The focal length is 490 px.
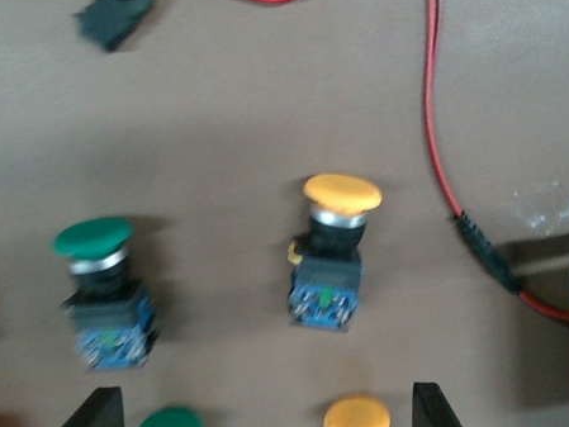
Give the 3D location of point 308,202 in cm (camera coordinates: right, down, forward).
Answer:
(1.3, -0.6, 27.0)

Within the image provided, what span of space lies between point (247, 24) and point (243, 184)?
3.22 inches

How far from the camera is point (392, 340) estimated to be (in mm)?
294

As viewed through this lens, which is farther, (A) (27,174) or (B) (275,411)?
(B) (275,411)

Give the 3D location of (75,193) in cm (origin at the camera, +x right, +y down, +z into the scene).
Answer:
(-11.4, -1.1, 27.1)

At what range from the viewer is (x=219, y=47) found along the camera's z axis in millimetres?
247

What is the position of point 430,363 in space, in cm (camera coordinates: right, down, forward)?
(8.9, 9.2, 29.7)

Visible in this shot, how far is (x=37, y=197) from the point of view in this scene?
0.893 feet

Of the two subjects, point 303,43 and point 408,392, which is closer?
point 303,43

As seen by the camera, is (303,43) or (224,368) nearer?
(303,43)

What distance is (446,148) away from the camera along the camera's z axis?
0.259 metres

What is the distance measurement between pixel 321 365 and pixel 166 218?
0.421 ft

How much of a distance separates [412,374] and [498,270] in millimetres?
84

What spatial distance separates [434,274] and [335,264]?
6.8cm

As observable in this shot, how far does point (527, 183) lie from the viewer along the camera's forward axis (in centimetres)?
26.4

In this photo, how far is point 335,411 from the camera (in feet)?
0.972

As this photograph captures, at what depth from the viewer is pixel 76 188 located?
27.0 cm

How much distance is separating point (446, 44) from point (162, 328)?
224 millimetres

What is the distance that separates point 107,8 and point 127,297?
14.4cm

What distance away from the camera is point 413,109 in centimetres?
25.4

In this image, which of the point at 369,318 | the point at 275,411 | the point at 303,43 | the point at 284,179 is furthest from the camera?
the point at 275,411

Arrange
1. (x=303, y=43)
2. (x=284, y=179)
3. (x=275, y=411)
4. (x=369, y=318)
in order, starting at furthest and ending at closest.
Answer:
(x=275, y=411) → (x=369, y=318) → (x=284, y=179) → (x=303, y=43)

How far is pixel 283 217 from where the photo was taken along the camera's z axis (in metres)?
0.273
